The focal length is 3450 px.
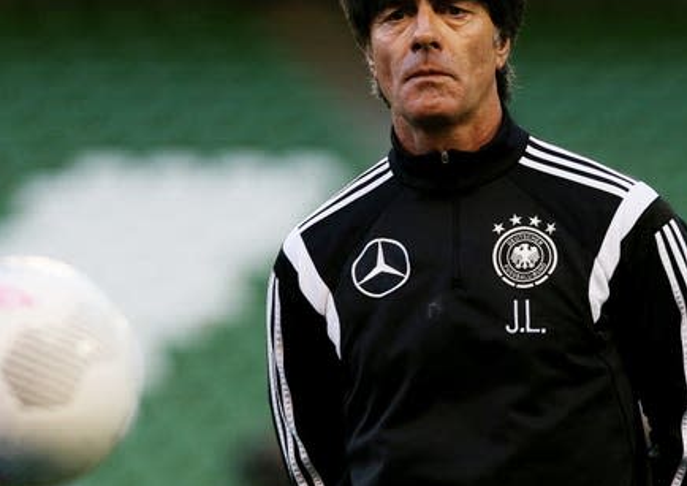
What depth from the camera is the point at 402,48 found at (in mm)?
6199

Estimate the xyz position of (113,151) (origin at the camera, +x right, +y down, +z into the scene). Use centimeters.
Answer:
(-138, -55, 2065)

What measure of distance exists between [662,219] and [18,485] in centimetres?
168

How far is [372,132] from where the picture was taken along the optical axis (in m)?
21.3

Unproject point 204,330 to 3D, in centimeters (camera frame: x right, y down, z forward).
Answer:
(-74, 47, 1853)

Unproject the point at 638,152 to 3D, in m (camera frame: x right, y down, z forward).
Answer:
(1.79, -0.55, 20.96)

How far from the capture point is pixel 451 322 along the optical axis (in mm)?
5900

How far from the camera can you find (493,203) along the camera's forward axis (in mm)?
6138

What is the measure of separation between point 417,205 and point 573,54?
16.8 m

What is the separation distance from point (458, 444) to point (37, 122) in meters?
15.5

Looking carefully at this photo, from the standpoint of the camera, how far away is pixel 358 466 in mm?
6080

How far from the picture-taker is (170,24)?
2318cm

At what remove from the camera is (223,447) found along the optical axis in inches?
669

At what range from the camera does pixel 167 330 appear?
60.8 feet

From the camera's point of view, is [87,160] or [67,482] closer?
[67,482]

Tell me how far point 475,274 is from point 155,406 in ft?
38.8

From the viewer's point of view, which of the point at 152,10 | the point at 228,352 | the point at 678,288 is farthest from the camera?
the point at 152,10

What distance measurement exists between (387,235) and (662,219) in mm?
540

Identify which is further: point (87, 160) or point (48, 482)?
point (87, 160)

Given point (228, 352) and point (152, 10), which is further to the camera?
point (152, 10)

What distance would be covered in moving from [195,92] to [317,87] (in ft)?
2.76

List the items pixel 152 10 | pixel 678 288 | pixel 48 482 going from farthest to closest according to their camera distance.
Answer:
pixel 152 10 → pixel 48 482 → pixel 678 288

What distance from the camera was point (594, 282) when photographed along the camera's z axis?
19.3ft
